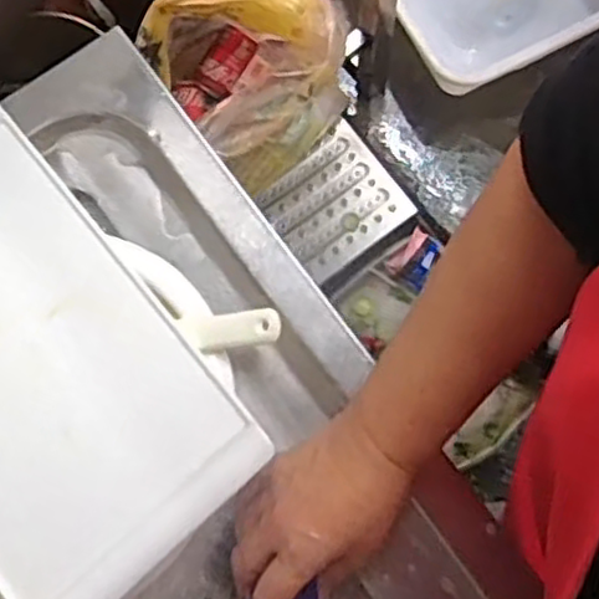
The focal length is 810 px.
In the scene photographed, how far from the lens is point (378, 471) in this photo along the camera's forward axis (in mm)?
503

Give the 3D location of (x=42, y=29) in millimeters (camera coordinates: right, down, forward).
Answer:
(-372, -390, 1137)

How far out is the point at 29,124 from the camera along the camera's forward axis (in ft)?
1.941

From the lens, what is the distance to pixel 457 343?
17.97 inches

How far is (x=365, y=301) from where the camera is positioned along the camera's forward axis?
1.403 meters

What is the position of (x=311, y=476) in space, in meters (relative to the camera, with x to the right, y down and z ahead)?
(0.008, 0.102, 0.514)

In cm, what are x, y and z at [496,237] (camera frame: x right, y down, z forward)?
(10.5, -3.4, 43.1)

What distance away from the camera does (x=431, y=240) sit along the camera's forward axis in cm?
138.2

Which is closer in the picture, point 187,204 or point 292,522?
point 292,522

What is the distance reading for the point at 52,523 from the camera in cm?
53.2

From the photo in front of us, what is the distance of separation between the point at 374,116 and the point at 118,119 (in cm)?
85.4

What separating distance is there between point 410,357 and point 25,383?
0.828ft

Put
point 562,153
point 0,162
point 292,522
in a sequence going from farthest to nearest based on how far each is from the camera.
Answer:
point 0,162 > point 292,522 > point 562,153

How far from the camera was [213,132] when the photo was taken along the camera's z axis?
40.72 inches

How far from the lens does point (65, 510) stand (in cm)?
53.3

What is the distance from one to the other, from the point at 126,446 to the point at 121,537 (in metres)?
0.051

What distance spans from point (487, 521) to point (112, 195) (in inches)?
13.22

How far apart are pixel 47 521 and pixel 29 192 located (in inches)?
8.24

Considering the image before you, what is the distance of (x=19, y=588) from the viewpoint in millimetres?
523

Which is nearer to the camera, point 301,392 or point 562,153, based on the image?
point 562,153

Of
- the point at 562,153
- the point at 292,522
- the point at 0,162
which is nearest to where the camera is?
the point at 562,153

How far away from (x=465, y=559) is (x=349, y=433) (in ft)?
0.378

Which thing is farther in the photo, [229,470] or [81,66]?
[81,66]
